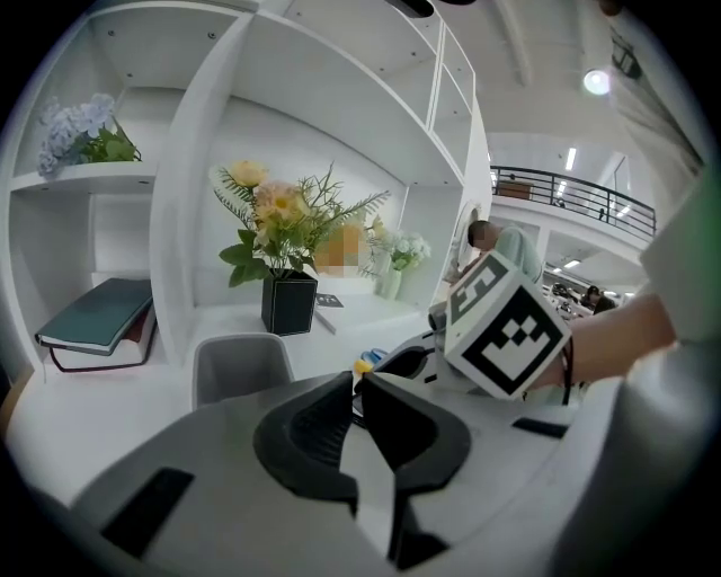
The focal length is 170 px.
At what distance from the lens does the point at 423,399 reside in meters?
0.066

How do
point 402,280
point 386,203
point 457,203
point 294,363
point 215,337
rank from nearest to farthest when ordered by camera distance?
point 215,337 < point 294,363 < point 457,203 < point 386,203 < point 402,280

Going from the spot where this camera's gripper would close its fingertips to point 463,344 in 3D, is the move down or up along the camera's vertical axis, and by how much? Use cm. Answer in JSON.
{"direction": "up", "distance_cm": 2.3}

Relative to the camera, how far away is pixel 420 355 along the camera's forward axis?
163 millimetres

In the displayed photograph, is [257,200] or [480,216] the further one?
[480,216]

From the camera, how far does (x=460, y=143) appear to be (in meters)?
0.470

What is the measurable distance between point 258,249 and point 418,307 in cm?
60.3

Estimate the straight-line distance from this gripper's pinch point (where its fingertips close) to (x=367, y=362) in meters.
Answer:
0.206

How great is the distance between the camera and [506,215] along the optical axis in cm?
292.1

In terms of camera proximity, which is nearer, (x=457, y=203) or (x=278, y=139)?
(x=278, y=139)

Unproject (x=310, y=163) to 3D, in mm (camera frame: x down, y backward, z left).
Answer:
(-343, -397, 136)

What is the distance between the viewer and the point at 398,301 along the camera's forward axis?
691 millimetres

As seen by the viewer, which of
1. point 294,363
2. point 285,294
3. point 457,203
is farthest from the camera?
point 457,203

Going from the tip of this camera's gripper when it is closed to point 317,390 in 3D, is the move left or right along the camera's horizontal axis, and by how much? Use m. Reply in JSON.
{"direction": "left", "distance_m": 0.029}

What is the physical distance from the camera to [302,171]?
39.3cm

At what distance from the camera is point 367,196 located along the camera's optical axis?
55.8 centimetres

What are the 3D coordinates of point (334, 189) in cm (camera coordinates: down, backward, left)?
(-30.0, -47.0, 7.8)

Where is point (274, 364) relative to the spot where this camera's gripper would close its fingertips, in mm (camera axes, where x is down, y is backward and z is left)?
(33, -62, 105)

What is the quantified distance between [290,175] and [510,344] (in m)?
0.519

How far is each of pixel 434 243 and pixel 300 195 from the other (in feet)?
1.872

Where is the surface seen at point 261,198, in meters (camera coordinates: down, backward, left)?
(-0.103, -0.167, 0.112)

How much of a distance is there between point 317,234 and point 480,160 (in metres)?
1.961

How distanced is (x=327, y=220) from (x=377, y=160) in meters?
0.495

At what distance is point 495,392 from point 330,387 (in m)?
0.097

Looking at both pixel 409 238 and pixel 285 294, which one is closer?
pixel 285 294

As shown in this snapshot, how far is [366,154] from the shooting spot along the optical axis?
0.478 meters

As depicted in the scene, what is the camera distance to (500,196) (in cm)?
285.4
